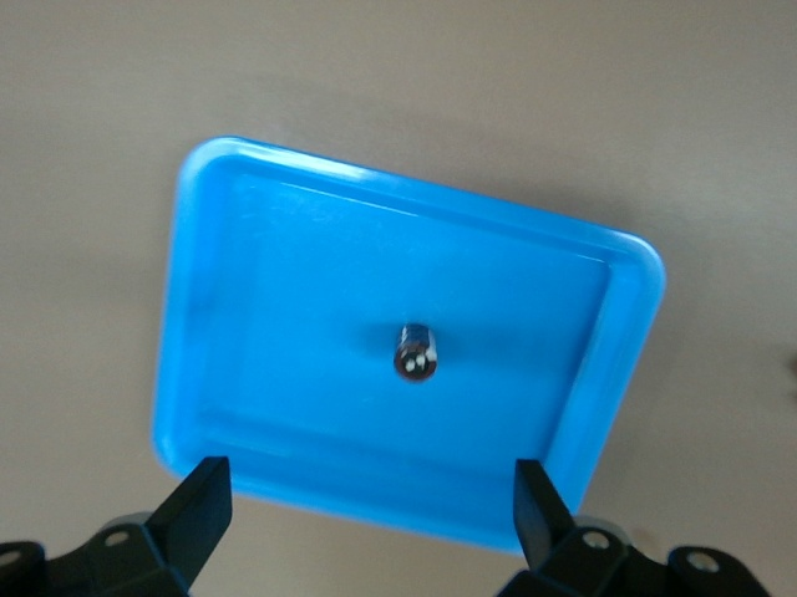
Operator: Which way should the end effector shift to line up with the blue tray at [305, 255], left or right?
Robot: left
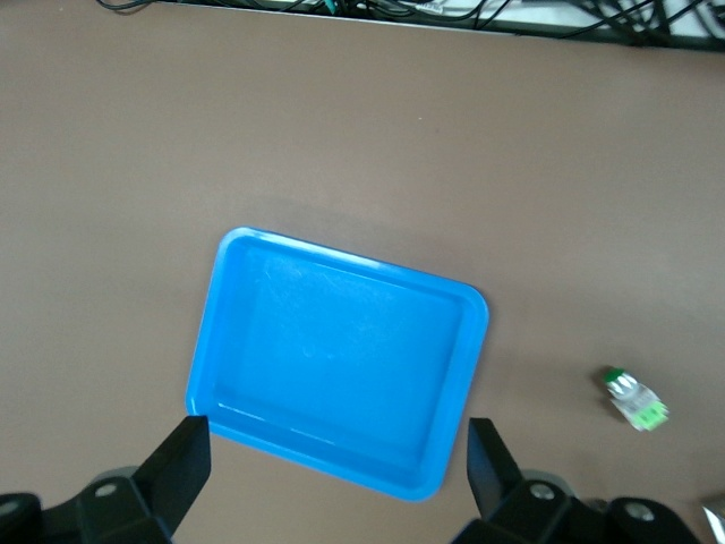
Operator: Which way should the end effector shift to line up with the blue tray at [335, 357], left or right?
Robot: left
